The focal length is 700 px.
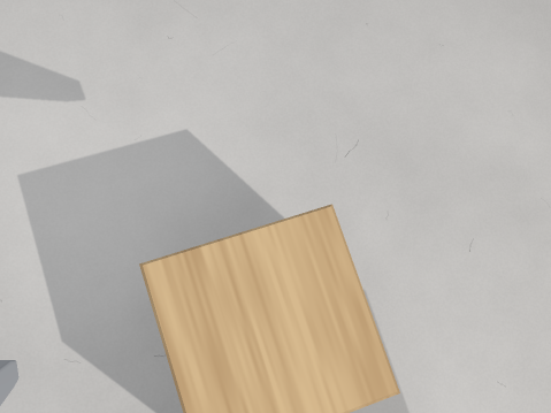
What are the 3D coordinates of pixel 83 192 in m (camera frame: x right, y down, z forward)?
(-0.063, -0.005, 0.239)

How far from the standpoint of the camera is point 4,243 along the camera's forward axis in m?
0.233

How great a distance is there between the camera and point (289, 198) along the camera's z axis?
0.795ft

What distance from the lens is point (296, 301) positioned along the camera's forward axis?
181 millimetres

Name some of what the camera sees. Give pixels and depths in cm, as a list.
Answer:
- cube (267, 334): 17.9 cm

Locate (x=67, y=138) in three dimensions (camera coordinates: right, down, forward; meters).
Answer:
(-0.069, -0.023, 0.243)

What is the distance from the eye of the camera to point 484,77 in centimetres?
25.9

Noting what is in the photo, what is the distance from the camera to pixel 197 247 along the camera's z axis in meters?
0.183

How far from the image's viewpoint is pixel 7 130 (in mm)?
242

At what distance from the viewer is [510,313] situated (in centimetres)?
23.7

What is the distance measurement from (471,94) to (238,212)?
0.097 metres

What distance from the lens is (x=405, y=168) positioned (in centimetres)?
24.8
